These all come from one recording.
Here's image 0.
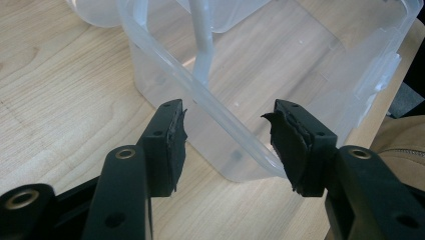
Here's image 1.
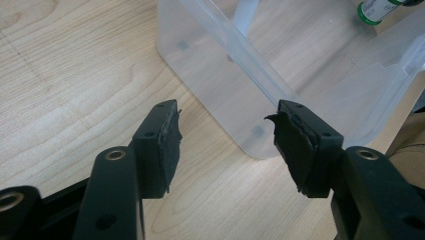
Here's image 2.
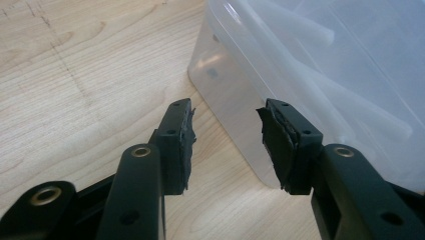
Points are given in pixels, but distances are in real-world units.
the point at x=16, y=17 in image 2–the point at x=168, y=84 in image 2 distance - 0.154 m.
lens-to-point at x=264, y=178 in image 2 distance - 0.220 m.
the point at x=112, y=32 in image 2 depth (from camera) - 0.229 m.
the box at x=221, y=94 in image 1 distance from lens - 0.183 m.
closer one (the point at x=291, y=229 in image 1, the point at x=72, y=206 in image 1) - The point at x=72, y=206 in image 1.
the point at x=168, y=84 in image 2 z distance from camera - 0.229 m.
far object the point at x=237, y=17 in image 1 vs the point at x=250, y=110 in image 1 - The point at x=250, y=110 in image 1.
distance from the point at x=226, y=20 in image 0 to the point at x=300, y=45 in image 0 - 0.119 m.
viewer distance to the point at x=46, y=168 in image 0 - 0.187 m.
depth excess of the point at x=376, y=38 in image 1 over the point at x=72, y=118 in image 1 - 0.126 m.
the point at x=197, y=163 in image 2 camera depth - 0.214 m.
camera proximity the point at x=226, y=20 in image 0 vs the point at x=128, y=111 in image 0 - The point at x=128, y=111 in image 0.
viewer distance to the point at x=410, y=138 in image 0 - 0.278 m.
